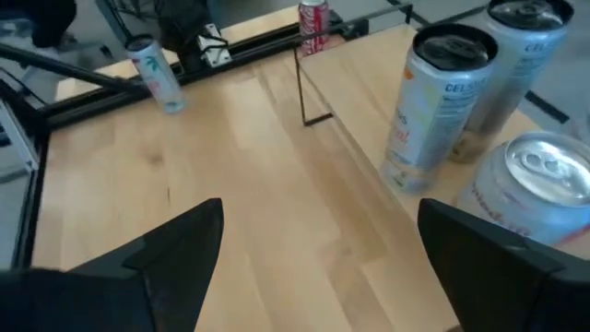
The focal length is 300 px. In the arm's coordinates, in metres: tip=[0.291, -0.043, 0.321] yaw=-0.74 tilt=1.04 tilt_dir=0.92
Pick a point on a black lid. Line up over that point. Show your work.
Black lid: at (454, 46)
Going straight down, the gripper lands: below the image
Gap right in the image ≈ 0.097 m
Gap up in the image ≈ 0.139 m
Image right, in the arm's axes = (cos(yaw), sin(yaw)) = (cos(-0.74), sin(-0.74)) = (0.738, -0.674)
Image up, in the arm's axes = (-sin(yaw), cos(yaw)) = (0.674, 0.738)
Move = gap right × image right + gap up × image up = 0.097 × (0.738, -0.674) + 0.139 × (0.674, 0.738) = (0.165, 0.037) m
Goal = tip + move = (0.291, -0.043) + (0.165, 0.037) = (0.456, -0.006) m
Length of the move = √(0.165² + 0.037²) = 0.169 m
Lined up before the move (within 0.02 m)? 0.169 ≥ 0.02, so no
